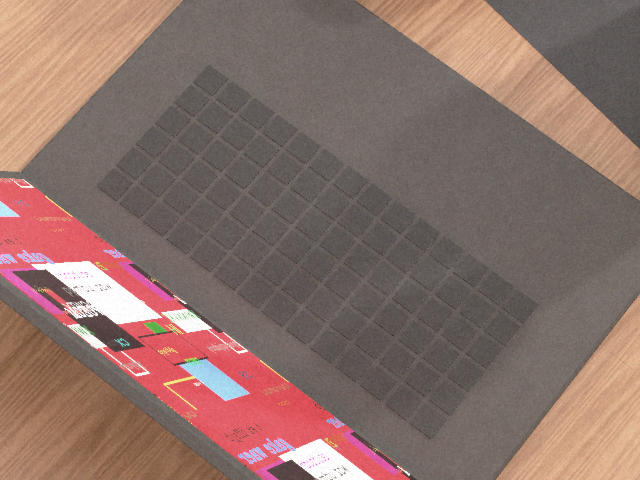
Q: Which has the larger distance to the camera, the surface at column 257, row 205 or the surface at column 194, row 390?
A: surface at column 257, row 205
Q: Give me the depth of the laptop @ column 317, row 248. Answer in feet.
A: 3.9
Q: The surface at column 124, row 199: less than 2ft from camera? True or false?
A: false
